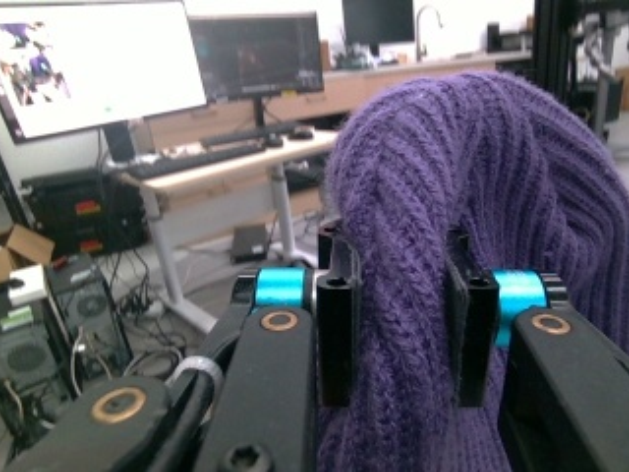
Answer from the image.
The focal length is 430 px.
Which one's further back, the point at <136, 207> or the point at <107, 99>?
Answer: the point at <136, 207>
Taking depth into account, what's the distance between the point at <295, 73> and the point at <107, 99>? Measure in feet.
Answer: 2.5 ft
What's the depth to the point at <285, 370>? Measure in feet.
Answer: 0.2 ft
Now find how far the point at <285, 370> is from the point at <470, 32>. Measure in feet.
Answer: 13.2 ft
